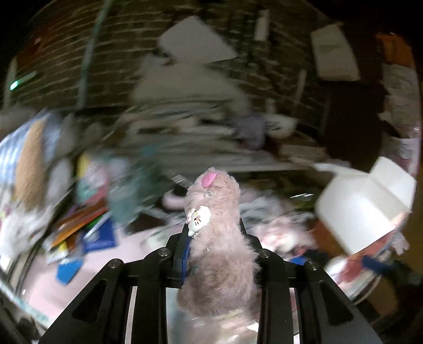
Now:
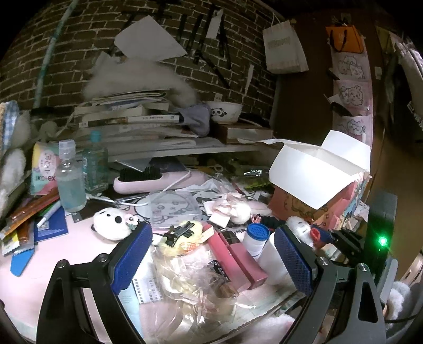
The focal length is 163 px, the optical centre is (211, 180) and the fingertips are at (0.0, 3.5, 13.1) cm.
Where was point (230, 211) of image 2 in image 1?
[276, 240]
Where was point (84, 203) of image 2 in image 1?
[134, 217]
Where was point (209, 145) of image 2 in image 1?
[261, 163]
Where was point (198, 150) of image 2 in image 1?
[251, 167]
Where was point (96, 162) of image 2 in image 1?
[147, 175]
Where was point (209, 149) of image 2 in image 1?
[261, 166]
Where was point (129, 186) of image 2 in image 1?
[180, 202]
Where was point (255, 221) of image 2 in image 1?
[300, 253]
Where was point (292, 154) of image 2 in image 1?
[343, 187]
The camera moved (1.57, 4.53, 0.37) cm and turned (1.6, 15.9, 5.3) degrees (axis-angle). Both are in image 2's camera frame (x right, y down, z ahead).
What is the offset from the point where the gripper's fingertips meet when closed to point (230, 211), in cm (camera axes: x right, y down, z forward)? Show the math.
In image 1: (276, 240)
Lens distortion: too large to triangulate
Depth ≈ 23.7 cm
Right of the camera ≈ 2.9 cm
Down from the camera ≈ 4.6 cm
From the fingertips = (right, down, depth) - fingertips = (2.9, 4.6, 23.7) - (0.0, 3.5, 13.1) = (2.9, 1.1, 10.6) cm
If I closed now, would that point be between the fingertips? no
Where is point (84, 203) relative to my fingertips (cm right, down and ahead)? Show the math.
In image 1: (134, 217)
Lens distortion: large, but it has little effect on this depth
Corrected for the turn = (134, 217) rotated by (-1.6, -15.9, -5.3) degrees = (73, 241)
Disparity in y = 241 - 203 = 38 px
Pixels from centre = 241 - 180 = 61 px
Depth = (focal length * move down - pixels from centre * move ahead) / disparity = (163 * 4.53 - 61 * 0.37) / 38 = (738.39 - 22.57) / 38 = 715.82 / 38 = 18.8 cm
Right of the camera ≈ -19.0 cm
Down from the camera ≈ 3.5 cm
From the fingertips = (right, down, depth) - fingertips = (-19.0, 3.5, 18.8) - (0.0, 3.5, 13.1) = (-19.0, 0.0, 5.7) cm
If I closed now, would that point be between the fingertips? no
